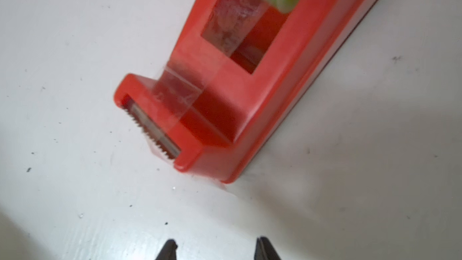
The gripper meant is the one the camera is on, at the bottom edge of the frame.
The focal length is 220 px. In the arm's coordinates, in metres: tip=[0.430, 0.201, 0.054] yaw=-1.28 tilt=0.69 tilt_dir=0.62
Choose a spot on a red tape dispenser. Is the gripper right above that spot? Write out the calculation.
Red tape dispenser: pixel (254, 79)
Spot straight below the gripper: (229, 229)
Gap right in the image ≈ 0.021 m
Gap up in the image ≈ 0.069 m
Image right, in the arm's axes = (cos(yaw), sin(yaw)) = (cos(-1.28), sin(-1.28)) = (0.287, -0.958)
Image up, in the arm's axes = (-sin(yaw), cos(yaw)) = (0.958, 0.287)
Move = gap right * image right + gap up * image up = 0.021 * (0.287, -0.958) + 0.069 * (0.958, 0.287) = (0.072, 0.000) m
Target = tip + move = (0.430, 0.201) + (0.072, 0.000) = (0.502, 0.201) m
Distance to move = sqrt(0.072^2 + 0.000^2) = 0.072 m
Lined up (within 0.02 m)? 0.072 >= 0.02, so no
